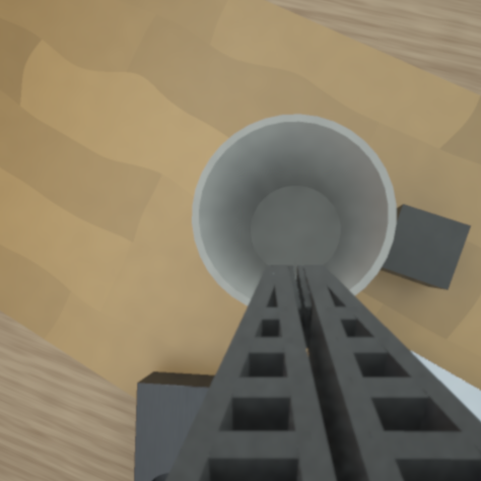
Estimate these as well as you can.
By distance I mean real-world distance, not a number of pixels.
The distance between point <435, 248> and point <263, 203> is 95mm.
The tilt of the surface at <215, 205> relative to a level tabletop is 81 deg.
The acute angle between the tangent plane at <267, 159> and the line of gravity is 9 deg.
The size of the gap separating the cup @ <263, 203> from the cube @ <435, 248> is 13mm.
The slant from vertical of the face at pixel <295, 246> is 90 deg.
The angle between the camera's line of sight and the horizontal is 81 deg.
